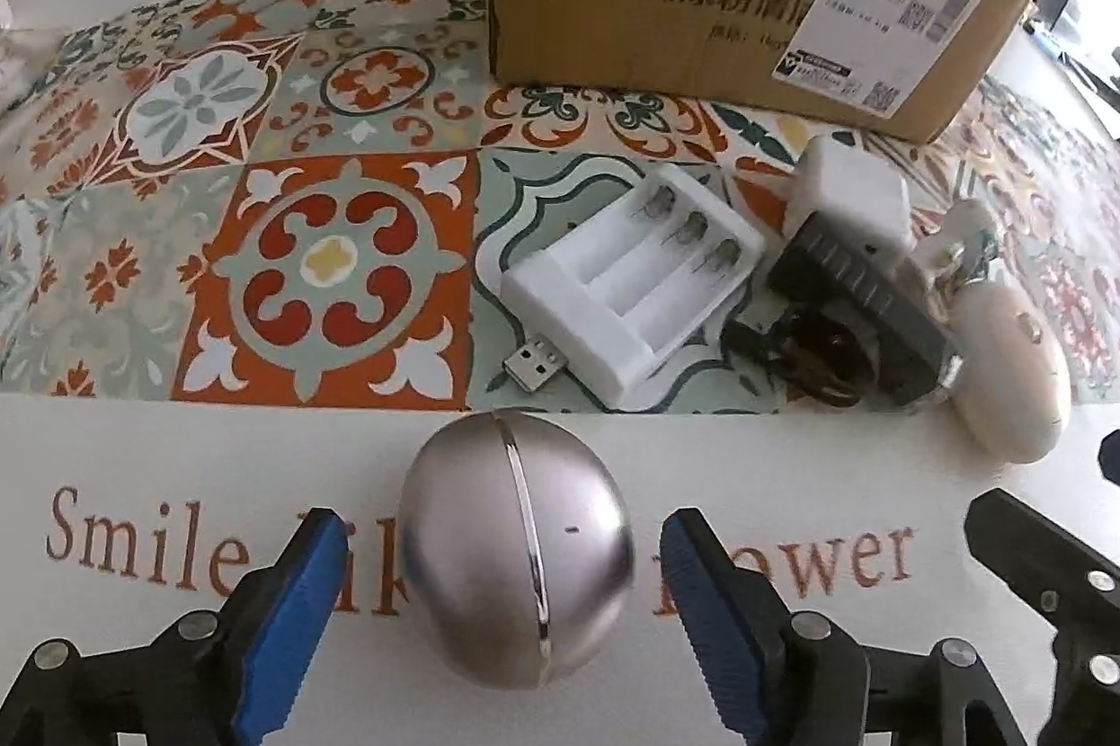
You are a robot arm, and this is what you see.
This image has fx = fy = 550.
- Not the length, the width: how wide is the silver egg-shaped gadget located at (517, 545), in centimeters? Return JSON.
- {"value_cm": 4.9}
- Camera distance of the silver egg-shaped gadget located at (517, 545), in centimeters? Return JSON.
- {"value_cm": 10.8}
